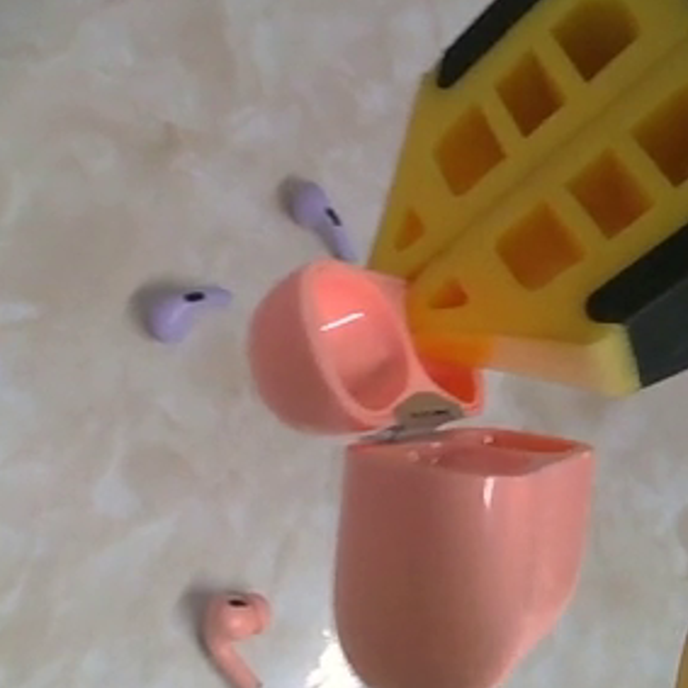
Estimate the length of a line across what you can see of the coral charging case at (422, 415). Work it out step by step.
Real span ≈ 5.3 cm
Opposite edges: (376, 273), (507, 675)
Span in the image = √((507 - 376)² + (675 - 273)²) = 423 px
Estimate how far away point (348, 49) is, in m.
0.39
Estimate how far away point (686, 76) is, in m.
0.12
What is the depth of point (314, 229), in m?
0.36
